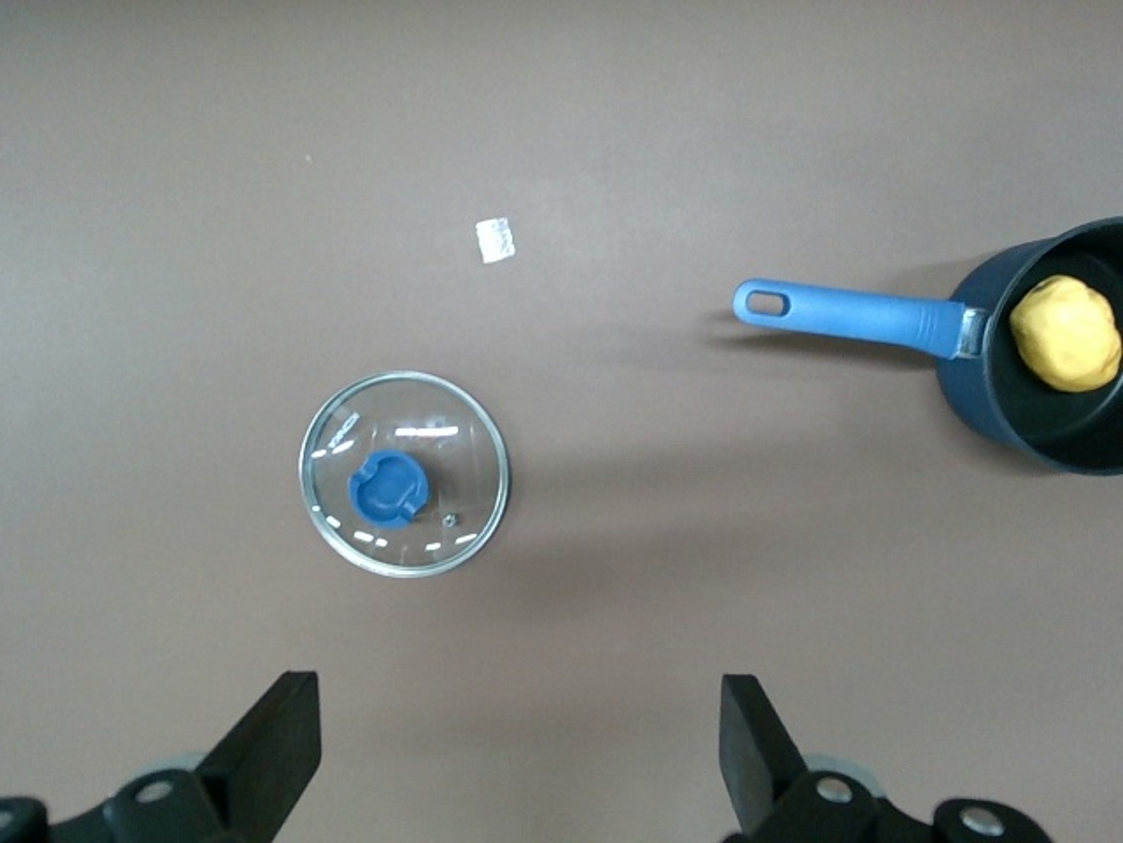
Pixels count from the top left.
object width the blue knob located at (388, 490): 5.3cm.
